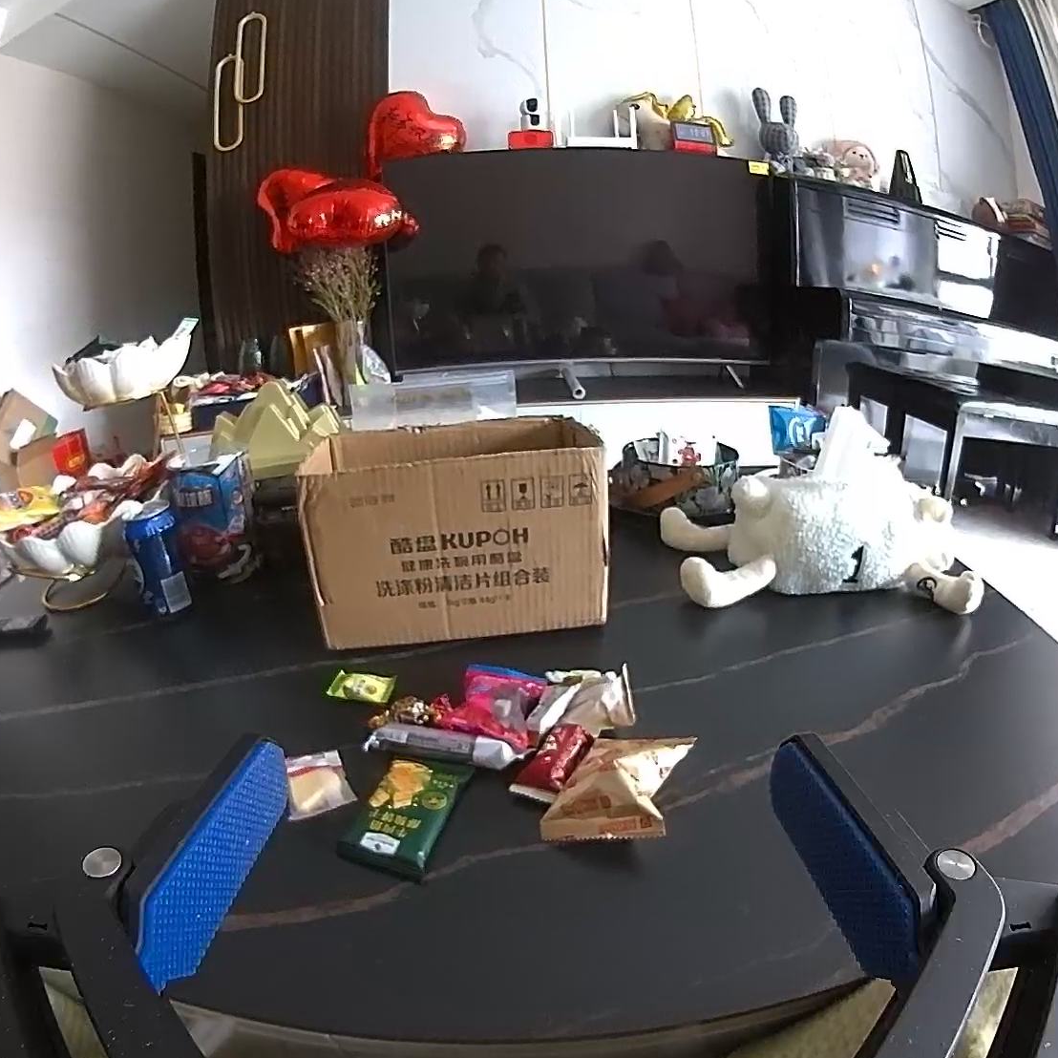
In the camera's view, which way would the white plush toy at column 841, row 526 need to slide to line up with the blue can at column 151, row 535: right or left? Left
Which would need a smaller patch of clear table to be put down, the cardboard box at column 449, row 530 or the green packet at column 395, row 832? The green packet
Is the green packet at column 395, row 832's center x pixel coordinate greater than the blue can at column 151, row 535's? Yes
Towing the white plush toy at column 841, row 526 and the green packet at column 395, row 832 away from the lens together, is the green packet at column 395, row 832 the trailing one? Yes
Switching this landscape shot to portrait by rotating it 90 degrees to the right, is the red snack packet at column 565, row 746 below or above the green packet at column 395, row 832? Below
